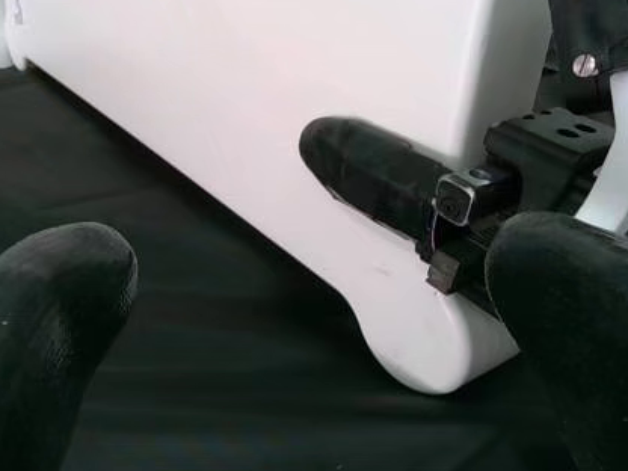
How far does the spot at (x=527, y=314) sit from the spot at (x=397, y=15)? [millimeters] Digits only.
117

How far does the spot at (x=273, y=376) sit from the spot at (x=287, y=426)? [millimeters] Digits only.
24

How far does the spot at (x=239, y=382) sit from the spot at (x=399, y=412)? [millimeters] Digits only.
60

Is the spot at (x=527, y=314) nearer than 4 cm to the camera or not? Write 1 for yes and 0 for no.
0

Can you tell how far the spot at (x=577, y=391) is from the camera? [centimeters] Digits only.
8

